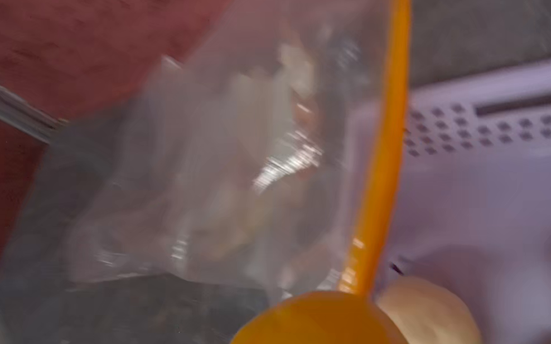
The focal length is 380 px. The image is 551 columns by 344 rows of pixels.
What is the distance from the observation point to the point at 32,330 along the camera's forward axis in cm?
56.5

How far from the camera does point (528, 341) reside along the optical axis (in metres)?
0.23

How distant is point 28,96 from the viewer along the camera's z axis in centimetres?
79.9

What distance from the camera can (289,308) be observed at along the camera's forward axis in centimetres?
8.9

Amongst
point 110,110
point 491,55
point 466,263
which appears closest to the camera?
point 466,263

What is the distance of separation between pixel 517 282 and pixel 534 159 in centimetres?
9.7

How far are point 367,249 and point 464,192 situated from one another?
15.8 cm

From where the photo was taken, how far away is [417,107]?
0.27m

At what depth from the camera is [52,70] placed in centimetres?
72.8

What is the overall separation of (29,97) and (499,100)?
82.9 cm

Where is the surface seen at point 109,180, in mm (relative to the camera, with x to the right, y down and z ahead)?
(-248, 14, 630)

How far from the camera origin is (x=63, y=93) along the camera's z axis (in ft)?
2.54

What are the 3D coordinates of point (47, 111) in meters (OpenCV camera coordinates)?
(-0.434, -0.107, 0.827)

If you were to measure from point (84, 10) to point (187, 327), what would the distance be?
451 mm

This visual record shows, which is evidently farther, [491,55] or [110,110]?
[110,110]

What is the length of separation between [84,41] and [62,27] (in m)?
0.03

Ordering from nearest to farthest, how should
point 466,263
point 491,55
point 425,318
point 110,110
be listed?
1. point 425,318
2. point 466,263
3. point 491,55
4. point 110,110

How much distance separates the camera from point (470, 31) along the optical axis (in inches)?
15.02

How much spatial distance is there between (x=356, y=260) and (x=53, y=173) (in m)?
0.71

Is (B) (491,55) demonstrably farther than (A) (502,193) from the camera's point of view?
Yes

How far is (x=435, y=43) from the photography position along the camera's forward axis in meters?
0.40

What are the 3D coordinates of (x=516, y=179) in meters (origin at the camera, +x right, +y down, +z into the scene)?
(0.199, 0.005, 0.281)

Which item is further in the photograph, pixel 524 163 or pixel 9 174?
pixel 9 174
